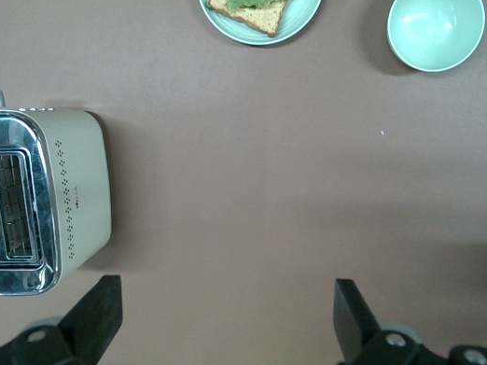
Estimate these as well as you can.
Should the arm shift up or down, in the image from its camera, to be aimed at the toaster near (39, 157)?
Answer:
up
Must the jaws be moved left so they line up with the toaster near (39, 157)? Answer yes or no.
Answer:
yes
In gripper-forward terms, how far away is the toaster near (39, 157) from the tips?
Answer:
30.0 cm
